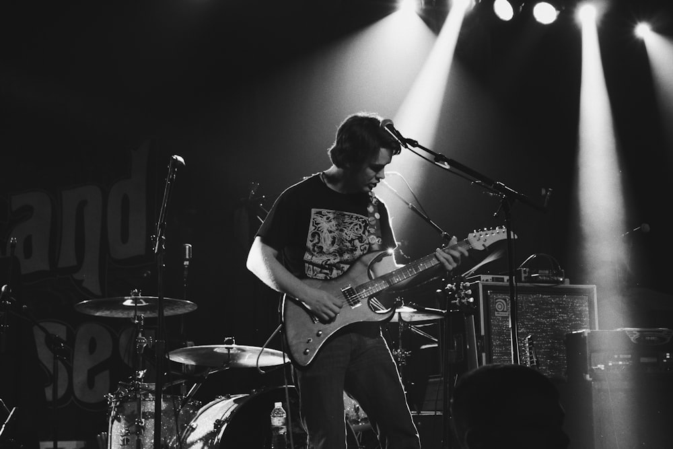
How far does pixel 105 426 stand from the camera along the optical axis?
21.2 ft

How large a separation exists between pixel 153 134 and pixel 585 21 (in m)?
4.79

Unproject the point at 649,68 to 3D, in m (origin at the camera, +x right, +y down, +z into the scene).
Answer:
(3.38, -1.68, 7.14)

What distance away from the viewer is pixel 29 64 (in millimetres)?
7000

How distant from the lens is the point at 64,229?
699 cm

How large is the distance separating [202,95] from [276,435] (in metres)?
3.94

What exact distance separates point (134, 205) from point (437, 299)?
355 centimetres

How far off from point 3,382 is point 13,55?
3.38 meters

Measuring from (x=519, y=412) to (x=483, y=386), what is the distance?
9 cm

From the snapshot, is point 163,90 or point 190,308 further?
point 163,90

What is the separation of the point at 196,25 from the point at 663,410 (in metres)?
5.89

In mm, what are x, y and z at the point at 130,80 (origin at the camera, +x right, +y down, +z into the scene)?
(-2246, -1568, 7211)

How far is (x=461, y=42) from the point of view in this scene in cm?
737

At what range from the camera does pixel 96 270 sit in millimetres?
6895

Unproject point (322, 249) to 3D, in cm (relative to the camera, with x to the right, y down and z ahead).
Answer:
(-6, 12, 308)

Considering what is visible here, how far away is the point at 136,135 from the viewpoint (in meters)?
7.16

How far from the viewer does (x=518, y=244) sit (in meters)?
6.84

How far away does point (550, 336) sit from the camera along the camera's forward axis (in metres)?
4.93

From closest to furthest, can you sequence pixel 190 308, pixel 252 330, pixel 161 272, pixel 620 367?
pixel 161 272 < pixel 620 367 < pixel 190 308 < pixel 252 330

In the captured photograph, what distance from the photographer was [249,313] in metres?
6.76

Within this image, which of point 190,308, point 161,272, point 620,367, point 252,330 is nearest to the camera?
point 161,272

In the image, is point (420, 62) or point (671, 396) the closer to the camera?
point (671, 396)
